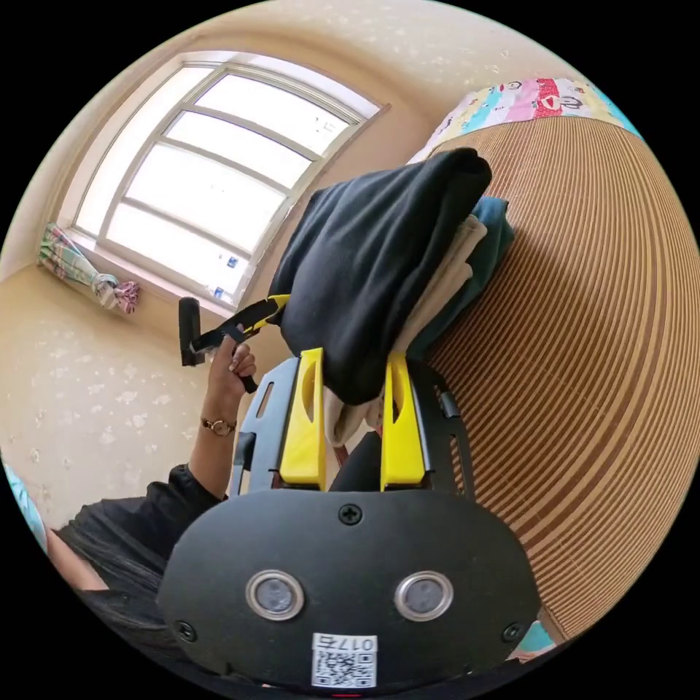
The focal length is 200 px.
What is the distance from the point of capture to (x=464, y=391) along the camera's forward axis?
0.520ft

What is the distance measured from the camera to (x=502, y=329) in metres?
0.148
